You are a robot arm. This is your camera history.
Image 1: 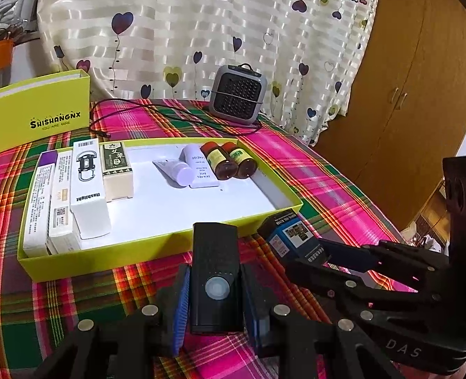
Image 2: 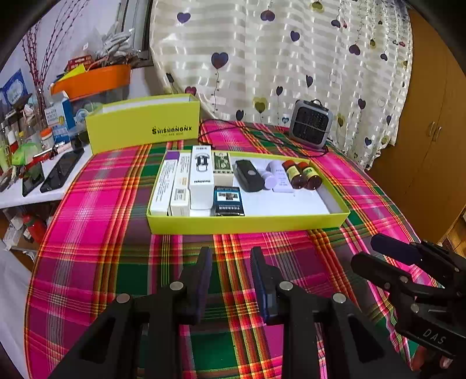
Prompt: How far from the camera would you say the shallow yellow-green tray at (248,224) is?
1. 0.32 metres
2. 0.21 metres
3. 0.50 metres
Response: 2. 0.21 metres

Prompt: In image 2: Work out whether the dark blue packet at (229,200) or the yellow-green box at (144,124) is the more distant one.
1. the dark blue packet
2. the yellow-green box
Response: 2. the yellow-green box

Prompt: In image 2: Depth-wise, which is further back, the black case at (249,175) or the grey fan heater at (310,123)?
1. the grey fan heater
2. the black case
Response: 1. the grey fan heater

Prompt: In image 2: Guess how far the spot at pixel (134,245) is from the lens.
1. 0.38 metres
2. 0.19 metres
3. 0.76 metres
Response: 2. 0.19 metres

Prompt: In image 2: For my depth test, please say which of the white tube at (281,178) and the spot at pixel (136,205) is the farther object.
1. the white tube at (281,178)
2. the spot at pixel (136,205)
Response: 1. the white tube at (281,178)

